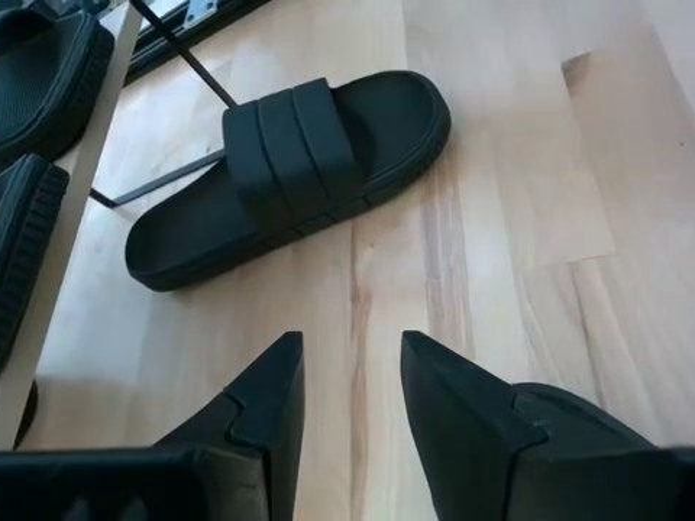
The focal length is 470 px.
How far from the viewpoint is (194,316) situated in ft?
1.14

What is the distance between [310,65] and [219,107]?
0.11m

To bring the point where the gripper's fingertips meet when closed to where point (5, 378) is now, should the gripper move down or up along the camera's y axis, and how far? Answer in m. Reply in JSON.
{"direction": "down", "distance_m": 0.026}

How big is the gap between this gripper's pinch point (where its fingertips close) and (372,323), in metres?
0.17

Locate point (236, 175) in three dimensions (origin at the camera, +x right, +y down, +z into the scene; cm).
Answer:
(-7.0, -5.3, 28.9)

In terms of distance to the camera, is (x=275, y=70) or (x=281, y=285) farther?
(x=275, y=70)

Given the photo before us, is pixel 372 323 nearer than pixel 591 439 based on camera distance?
No

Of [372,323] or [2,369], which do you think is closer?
[2,369]

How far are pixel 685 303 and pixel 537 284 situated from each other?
59 millimetres

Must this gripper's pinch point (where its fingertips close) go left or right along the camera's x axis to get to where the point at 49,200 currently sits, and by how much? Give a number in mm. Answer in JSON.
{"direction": "left", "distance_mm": 113}

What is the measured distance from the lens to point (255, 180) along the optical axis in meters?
0.29

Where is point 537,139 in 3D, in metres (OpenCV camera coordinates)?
(0.109, -0.070, 0.281)

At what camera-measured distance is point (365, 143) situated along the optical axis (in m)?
0.31

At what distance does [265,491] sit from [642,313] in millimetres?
212

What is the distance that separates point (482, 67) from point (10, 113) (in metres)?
0.29

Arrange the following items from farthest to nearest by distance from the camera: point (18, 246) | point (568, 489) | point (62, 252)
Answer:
point (62, 252), point (18, 246), point (568, 489)

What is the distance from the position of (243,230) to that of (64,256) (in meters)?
0.14

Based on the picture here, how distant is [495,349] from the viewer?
0.24m

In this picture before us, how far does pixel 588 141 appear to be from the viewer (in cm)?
26.6

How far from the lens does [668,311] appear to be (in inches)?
8.39

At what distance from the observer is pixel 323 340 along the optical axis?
0.29 meters

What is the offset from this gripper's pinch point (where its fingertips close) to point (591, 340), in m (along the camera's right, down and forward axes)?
(0.110, 0.016, 0.112)

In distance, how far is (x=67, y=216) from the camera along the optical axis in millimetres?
188

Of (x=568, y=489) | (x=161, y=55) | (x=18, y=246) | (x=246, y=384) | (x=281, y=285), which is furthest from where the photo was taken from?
(x=161, y=55)

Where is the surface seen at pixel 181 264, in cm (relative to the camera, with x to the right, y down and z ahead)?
(-12.2, 0.3, 33.5)

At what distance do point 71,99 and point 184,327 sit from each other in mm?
184

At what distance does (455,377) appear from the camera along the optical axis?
0.269 ft
